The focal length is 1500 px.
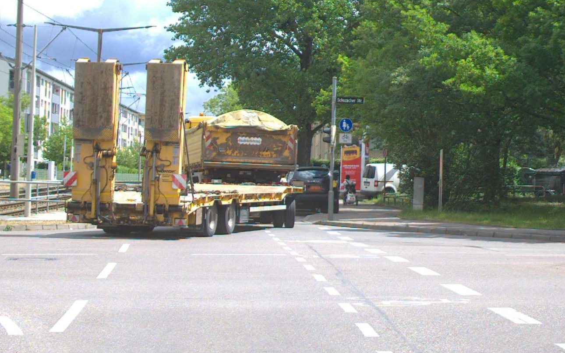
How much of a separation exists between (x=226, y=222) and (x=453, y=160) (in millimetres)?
15231

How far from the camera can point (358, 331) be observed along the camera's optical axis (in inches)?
513

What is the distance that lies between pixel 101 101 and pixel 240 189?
786 cm

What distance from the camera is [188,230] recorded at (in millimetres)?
30617

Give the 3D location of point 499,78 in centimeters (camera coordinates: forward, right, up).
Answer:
(4091, 594, 266)

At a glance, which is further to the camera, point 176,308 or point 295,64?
point 295,64

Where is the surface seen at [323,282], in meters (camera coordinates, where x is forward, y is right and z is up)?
(18.60, 0.51, -1.30)

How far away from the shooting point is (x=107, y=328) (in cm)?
1299

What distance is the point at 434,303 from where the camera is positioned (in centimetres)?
1589

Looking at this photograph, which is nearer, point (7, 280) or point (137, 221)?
point (7, 280)

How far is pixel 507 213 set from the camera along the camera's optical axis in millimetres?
43221

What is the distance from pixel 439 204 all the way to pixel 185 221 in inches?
767

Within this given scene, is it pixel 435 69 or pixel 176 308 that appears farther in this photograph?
pixel 435 69

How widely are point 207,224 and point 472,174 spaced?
19.6m

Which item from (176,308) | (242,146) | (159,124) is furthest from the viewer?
(242,146)

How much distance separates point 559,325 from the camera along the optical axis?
13617 millimetres

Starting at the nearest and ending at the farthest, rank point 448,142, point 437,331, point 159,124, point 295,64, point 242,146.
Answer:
point 437,331, point 159,124, point 242,146, point 448,142, point 295,64

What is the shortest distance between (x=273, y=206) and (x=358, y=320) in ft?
68.0

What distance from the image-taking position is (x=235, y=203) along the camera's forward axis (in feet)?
105

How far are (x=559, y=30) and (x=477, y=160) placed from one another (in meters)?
7.71

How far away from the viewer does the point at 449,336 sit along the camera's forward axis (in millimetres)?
12709

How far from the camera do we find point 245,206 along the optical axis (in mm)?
32727

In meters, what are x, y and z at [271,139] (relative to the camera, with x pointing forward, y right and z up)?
(40.16, -0.30, 0.99)
